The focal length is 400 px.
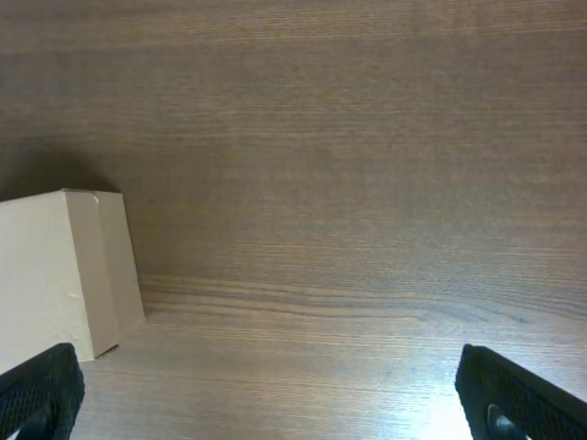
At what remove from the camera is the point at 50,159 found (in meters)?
0.405

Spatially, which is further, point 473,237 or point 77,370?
point 473,237

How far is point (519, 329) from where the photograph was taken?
38.9 cm

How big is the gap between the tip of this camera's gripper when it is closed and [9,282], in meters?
0.302

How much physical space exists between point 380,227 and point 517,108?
17.2 centimetres

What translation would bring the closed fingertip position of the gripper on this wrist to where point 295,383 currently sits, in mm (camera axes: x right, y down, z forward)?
(7, 129, 304)

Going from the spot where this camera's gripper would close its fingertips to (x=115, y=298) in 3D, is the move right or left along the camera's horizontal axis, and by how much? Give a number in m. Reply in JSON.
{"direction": "left", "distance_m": 0.154}

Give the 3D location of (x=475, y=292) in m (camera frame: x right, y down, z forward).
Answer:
(0.174, 0.070, 0.390)

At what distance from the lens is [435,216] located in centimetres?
39.0

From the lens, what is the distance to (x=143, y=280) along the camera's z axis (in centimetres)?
40.3

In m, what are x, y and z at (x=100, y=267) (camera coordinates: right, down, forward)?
(-0.163, 0.040, 0.327)

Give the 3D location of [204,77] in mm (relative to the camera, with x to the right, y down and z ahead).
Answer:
(-90, -145, 397)

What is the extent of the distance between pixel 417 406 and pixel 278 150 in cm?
28.7

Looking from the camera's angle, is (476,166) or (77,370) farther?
(476,166)

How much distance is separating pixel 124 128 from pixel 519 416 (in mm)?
413

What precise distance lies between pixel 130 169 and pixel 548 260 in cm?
42.1

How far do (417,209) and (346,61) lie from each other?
16.1 cm

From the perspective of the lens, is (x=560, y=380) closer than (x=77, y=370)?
No

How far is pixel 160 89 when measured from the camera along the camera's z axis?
1.310ft

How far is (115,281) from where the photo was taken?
0.350 m

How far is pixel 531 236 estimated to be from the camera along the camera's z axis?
387 millimetres

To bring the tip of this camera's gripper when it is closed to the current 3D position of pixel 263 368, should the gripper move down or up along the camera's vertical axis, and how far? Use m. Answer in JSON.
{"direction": "down", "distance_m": 0.116}

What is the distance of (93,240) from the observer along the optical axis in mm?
323

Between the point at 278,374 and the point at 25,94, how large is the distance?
397mm

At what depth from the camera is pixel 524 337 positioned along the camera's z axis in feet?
1.277
